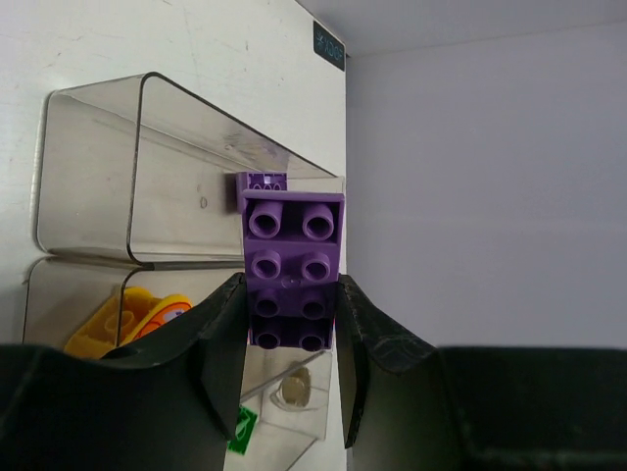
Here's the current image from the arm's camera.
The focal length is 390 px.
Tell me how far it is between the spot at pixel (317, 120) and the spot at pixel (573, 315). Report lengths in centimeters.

about 44.0 cm

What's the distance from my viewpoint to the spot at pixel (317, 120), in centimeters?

about 45.4 cm

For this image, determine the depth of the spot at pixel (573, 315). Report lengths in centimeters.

about 52.8 cm

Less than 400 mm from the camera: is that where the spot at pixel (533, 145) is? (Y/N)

N

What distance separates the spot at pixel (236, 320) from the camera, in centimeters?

about 11.5 cm

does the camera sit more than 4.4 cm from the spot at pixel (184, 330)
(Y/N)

Y

